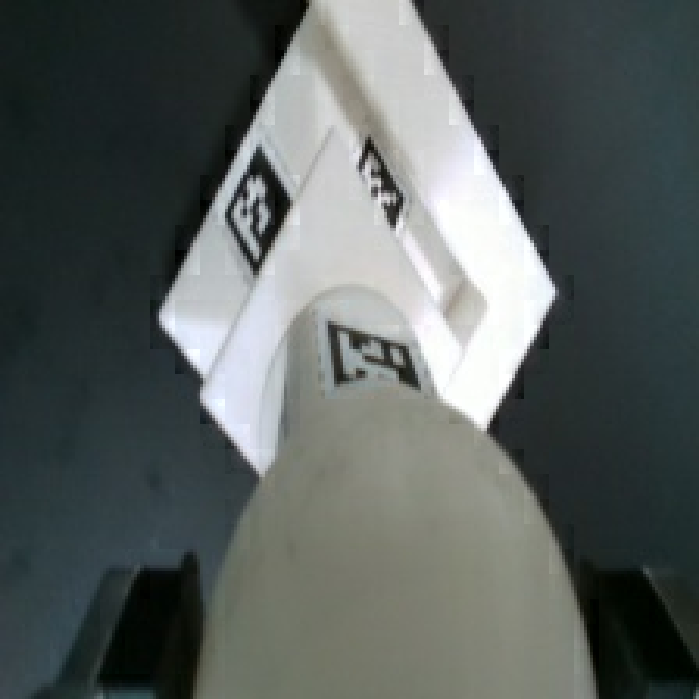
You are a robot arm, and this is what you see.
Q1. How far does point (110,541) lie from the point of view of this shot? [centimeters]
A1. 20.3 centimeters

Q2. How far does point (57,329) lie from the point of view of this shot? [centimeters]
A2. 18.6 centimeters

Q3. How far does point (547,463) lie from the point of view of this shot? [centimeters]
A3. 23.4 centimeters

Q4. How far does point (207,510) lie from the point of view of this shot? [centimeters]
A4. 20.9 centimeters

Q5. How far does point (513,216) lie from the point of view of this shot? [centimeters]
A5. 18.0 centimeters

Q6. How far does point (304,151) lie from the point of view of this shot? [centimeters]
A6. 17.3 centimeters

